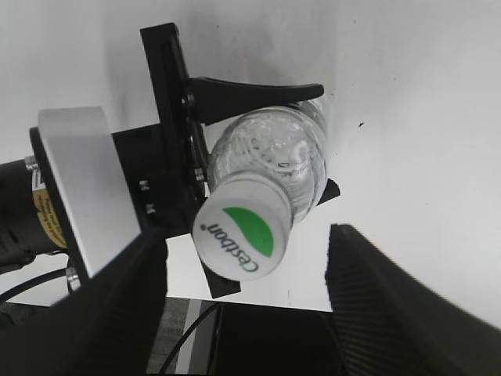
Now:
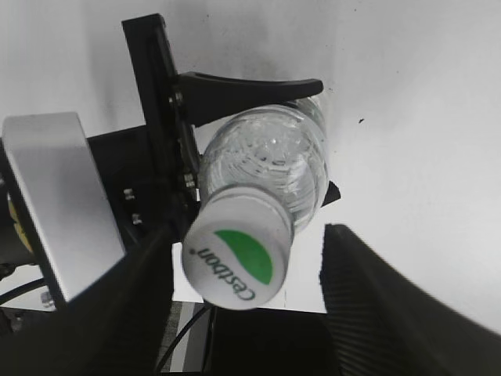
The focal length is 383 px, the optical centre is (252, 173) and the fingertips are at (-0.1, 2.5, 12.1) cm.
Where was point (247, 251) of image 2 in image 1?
[251, 226]
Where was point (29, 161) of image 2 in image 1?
[61, 148]
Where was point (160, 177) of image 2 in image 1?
[172, 170]
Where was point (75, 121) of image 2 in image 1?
[100, 115]
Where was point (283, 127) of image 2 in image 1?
[286, 123]
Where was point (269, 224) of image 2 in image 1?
[271, 202]
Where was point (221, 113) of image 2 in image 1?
[229, 113]
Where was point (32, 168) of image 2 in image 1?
[64, 154]
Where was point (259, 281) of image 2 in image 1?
[262, 254]
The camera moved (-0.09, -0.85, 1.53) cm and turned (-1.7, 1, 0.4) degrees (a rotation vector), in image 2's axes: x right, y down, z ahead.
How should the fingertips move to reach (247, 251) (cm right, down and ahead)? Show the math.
In image 1: (251, 226)
Lens distortion: small
With the camera's turn undone = (251, 226) rotated by (1.7, -1, -0.4) degrees = (245, 215)
Shift in y = 215 − 251 = -36 px
Pixels from centre = 215 − 173 = 42 px
Depth = (focal length × move down − pixels from centre × move ahead) / shift = (383 × (-0.85) − 42 × 1.53) / (-36) = (-325.55 − 64.26) / (-36) = -389.81 / (-36) = 10.8 cm
Right of the camera = (x − centre x) × depth / focal length = (247 − 252) × 10.8 / 383 = -0.1 cm
Down from the camera = (y − centre y) × depth / focal length = (251 − 173) × 10.8 / 383 = 2.2 cm
Offset = (right, down, depth) − fingertips = (-0.1, 2.2, 10.8) − (-0.1, 2.5, 12.1) = (0.0, -0.3, -1.3) cm
Between the fingers? yes
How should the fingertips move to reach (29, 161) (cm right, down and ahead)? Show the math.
In image 1: (61, 148)
Lens distortion: small
With the camera's turn undone = (61, 148) rotated by (1.7, -1, -0.4) degrees = (52, 138)
Shift in x = 52 − 29 = 23 px
Pixels from centre = 52 − 252 = -200 px
Depth = (focal length × move right − pixels from centre × move ahead) / shift = (383 × (-0.09) − (-200) × 1.53) / 23 = (-34.47 − (-306)) / 23 = 271.53 / 23 = 11.8 cm
Right of the camera = (x − centre x) × depth / focal length = (29 − 252) × 11.8 / 383 = -6.9 cm
Down from the camera = (y − centre y) × depth / focal length = (161 − 173) × 11.8 / 383 = -0.4 cm
Offset = (right, down, depth) − fingertips = (-6.9, -0.4, 11.8) − (-0.1, 2.5, 12.1) = (-6.8, -2.9, -0.3) cm
Between the fingers? no
